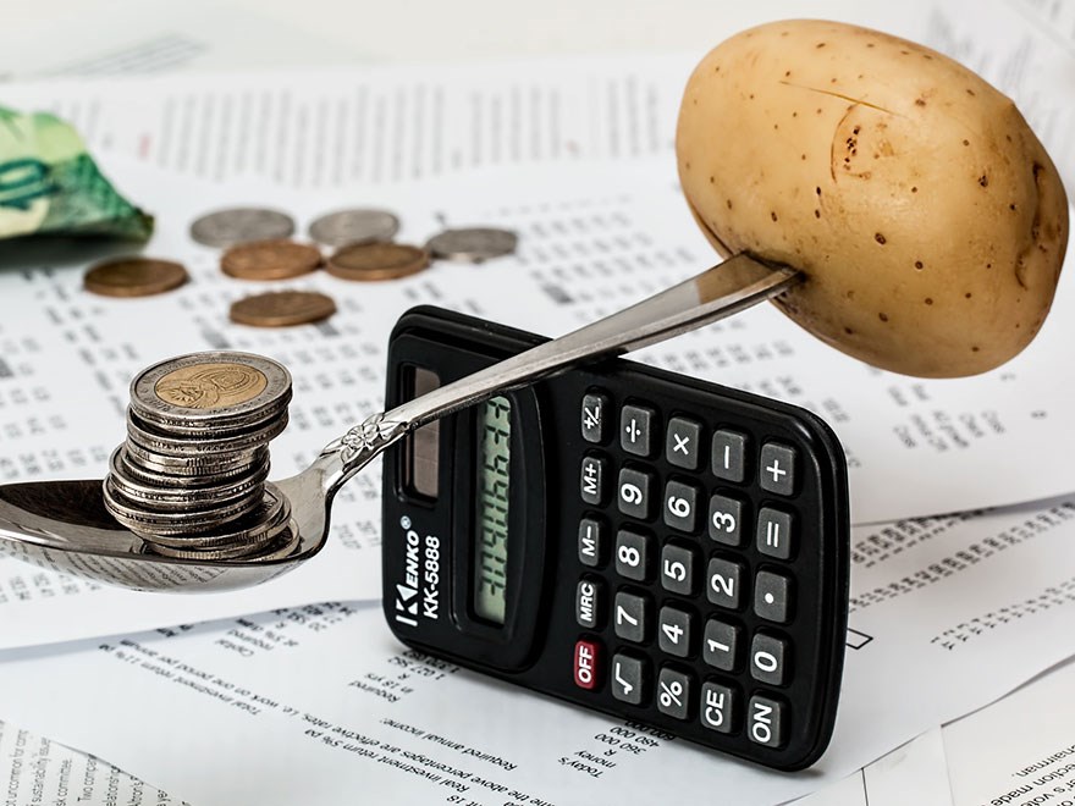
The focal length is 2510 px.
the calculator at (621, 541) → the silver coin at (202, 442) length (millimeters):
72
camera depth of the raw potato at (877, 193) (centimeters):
40
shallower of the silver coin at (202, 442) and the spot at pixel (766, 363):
silver coin at (202, 442)
